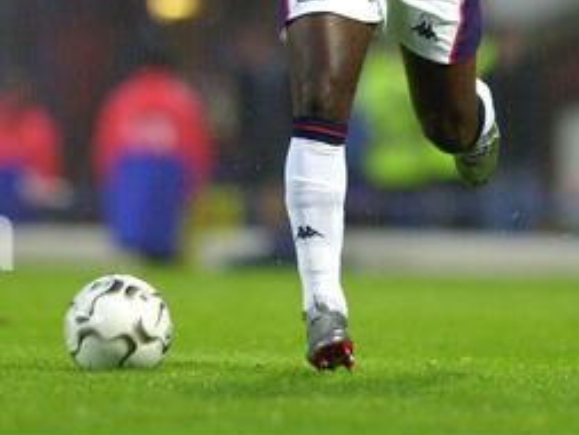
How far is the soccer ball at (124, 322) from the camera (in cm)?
1069.5
